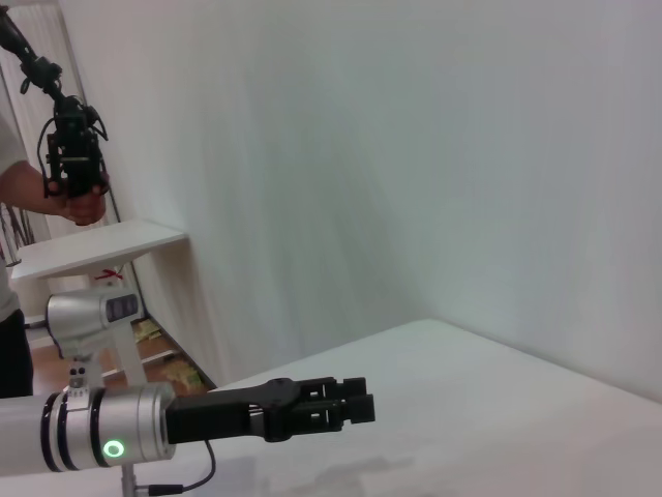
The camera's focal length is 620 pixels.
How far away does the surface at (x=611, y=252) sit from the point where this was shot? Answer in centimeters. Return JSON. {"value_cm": 59.0}
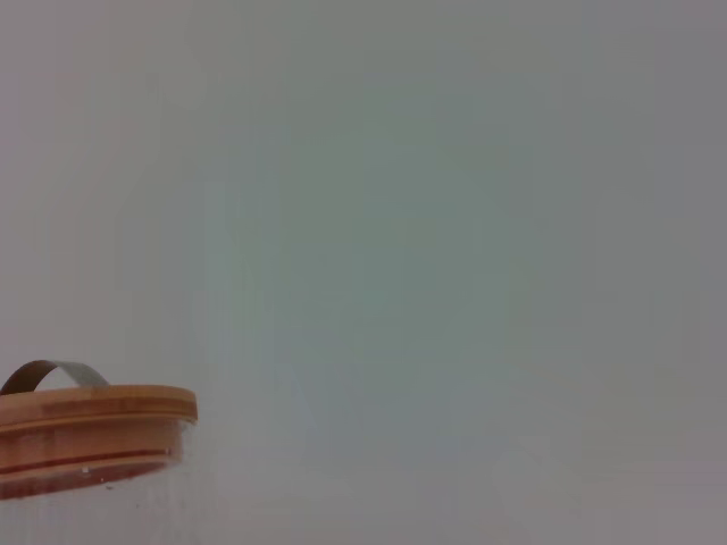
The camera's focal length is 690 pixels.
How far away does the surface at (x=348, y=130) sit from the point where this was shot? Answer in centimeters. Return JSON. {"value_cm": 45.0}
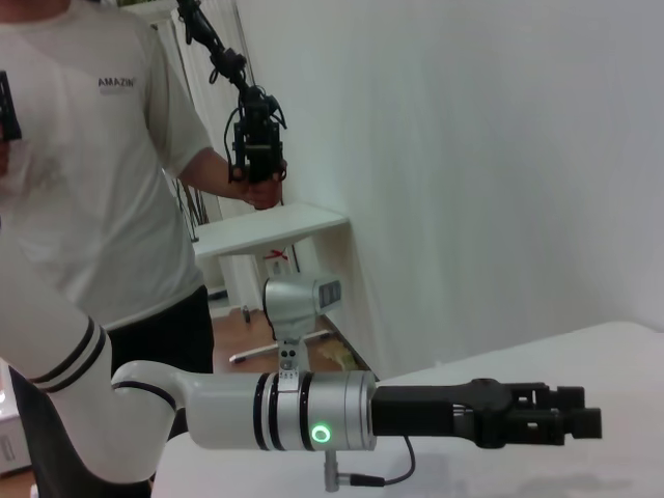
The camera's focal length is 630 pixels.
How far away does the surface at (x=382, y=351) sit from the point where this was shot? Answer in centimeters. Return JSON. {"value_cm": 209.9}
